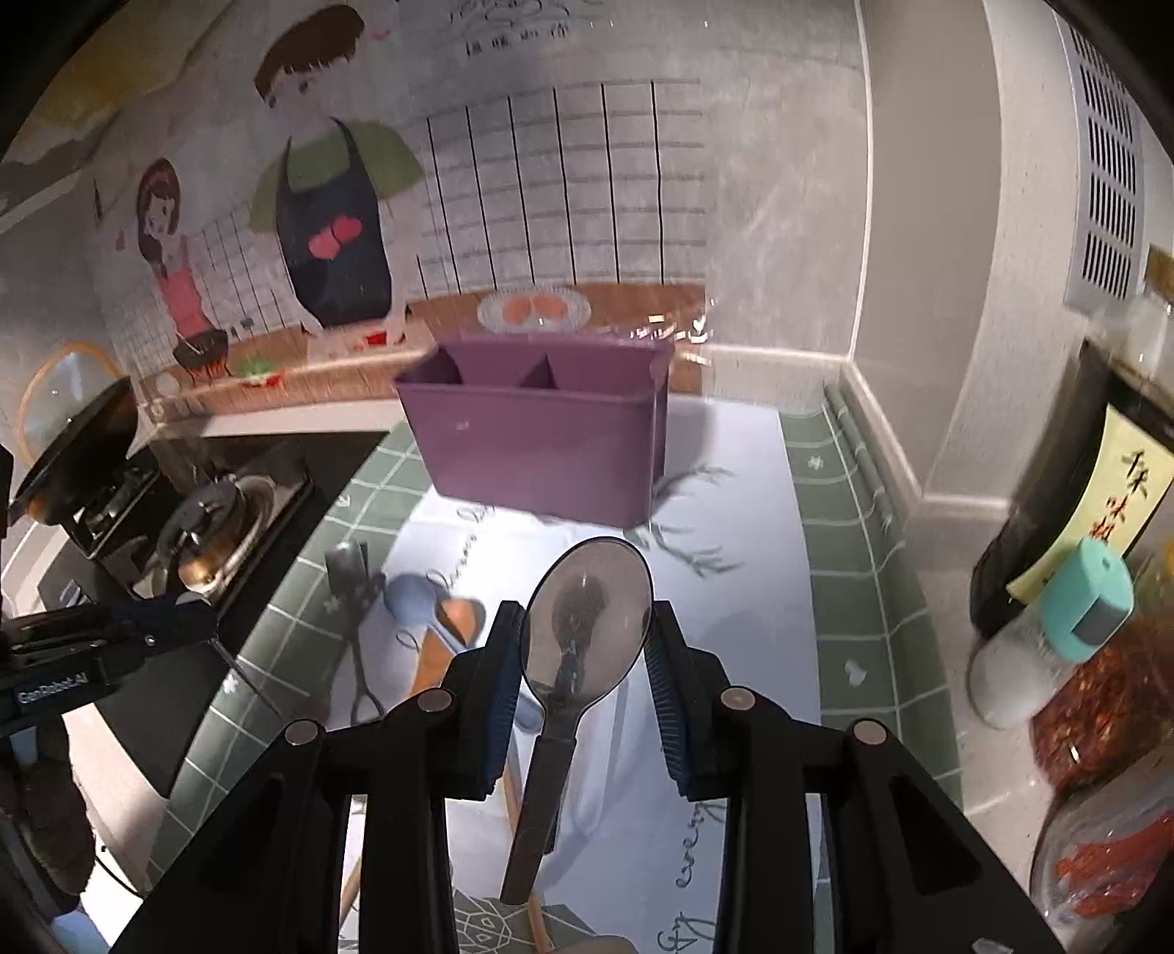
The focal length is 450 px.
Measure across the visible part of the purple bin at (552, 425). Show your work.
Actual size ≈ 12.9 cm
Edge pixels: (522, 509), (536, 335)
Size in pixels = √((536 - 522)² + (509 - 335)²) = 175 px
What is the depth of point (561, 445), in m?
0.28
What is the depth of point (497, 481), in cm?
32.0
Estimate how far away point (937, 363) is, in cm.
20.8
